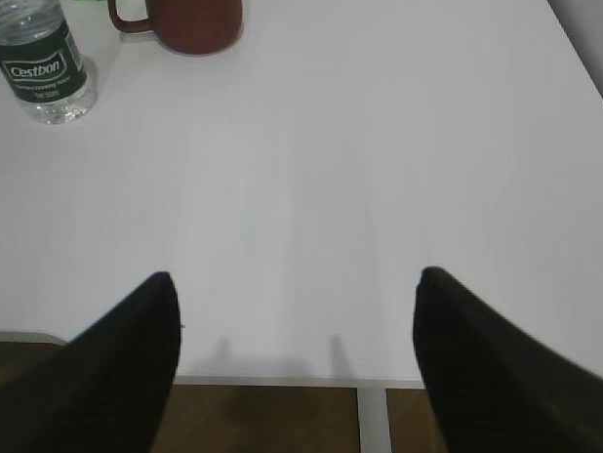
Prompt: Could you check which is nearer to the camera, pixel x=296, y=270 or pixel x=586, y=398?
Response: pixel x=586, y=398

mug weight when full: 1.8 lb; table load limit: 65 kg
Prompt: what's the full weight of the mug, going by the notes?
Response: 1.8 lb

Prompt: Is distance camera to pixel x=35, y=342 smaller than 0.2 m?
Response: no

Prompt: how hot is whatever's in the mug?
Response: can't tell, a photo doesn't show temperature.

Prompt: Please tell me the depth of the cestbon at x=44, y=64 as seen from the camera. (in m) Roughly is fine.
Response: 0.33 m

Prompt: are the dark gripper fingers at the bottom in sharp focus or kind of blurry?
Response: they look blurry and out of focus.

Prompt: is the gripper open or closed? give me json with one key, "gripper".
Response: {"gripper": "open"}

Prompt: Where along the depth axis is pixel x=175, y=231, counting from the camera, in m? Roughly is fine.
Response: 0.33 m

